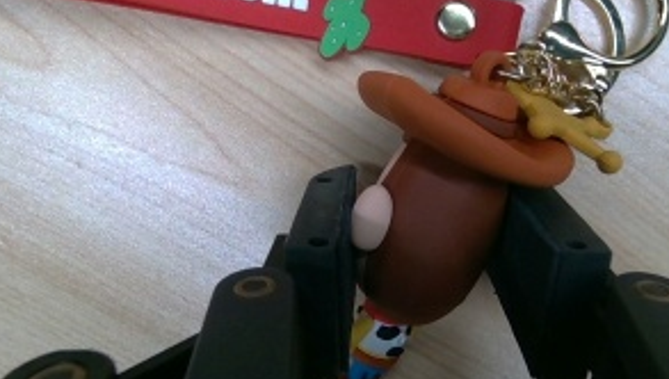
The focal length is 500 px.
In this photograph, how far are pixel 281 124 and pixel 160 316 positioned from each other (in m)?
0.051

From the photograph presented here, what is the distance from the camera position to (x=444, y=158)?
7.7 centimetres

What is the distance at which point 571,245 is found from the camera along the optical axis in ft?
0.224

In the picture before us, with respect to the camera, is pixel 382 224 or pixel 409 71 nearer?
pixel 382 224

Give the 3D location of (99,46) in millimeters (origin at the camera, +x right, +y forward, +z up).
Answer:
(-48, 108, 30)

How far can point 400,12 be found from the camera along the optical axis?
9.9 centimetres

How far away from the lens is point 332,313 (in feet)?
0.243

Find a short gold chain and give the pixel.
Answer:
[558, 90]

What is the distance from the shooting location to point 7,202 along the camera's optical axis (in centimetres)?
11.3

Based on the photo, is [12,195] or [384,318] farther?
[12,195]

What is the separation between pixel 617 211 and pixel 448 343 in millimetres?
48

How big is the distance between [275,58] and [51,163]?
0.174ft

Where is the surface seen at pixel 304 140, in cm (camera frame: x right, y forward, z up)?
(-0.6, 10.7, 1.0)

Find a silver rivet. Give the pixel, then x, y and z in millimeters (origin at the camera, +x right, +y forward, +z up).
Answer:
(455, 19), at (25, 98, 34)

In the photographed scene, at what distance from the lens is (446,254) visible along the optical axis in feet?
0.254

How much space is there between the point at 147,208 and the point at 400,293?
0.200 ft

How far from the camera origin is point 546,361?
7.3cm

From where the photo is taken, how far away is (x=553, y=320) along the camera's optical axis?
0.070 m
